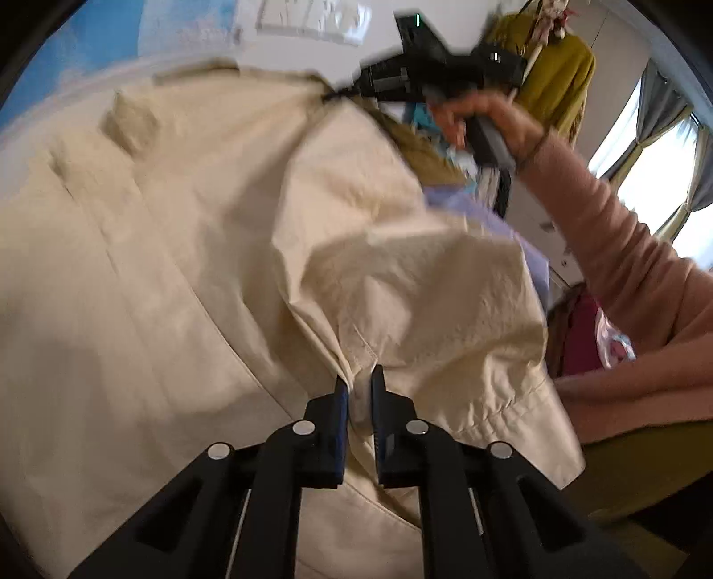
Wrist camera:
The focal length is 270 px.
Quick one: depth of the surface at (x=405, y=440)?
I'd say 7.6 cm.

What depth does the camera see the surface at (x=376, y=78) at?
About 21.2 cm.

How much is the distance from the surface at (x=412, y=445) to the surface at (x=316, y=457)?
Straight line: 2.9 cm.

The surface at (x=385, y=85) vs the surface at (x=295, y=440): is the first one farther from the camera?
yep

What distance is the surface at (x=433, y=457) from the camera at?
6.5 cm, roughly.

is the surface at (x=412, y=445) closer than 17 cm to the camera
yep

